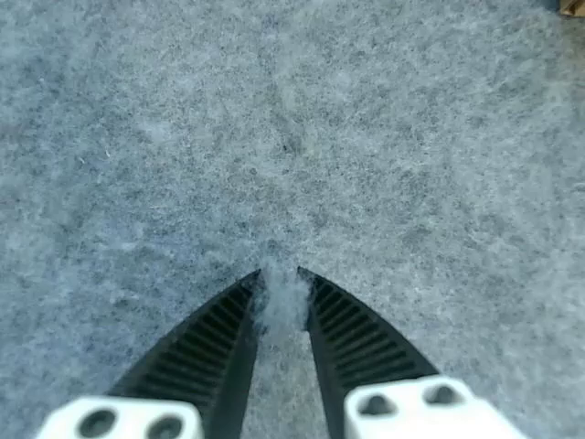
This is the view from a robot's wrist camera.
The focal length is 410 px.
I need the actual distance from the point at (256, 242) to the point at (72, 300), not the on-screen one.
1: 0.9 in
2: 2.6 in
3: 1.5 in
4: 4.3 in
2
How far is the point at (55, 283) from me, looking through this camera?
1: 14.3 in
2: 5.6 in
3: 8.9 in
2
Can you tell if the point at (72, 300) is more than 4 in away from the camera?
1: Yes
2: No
1
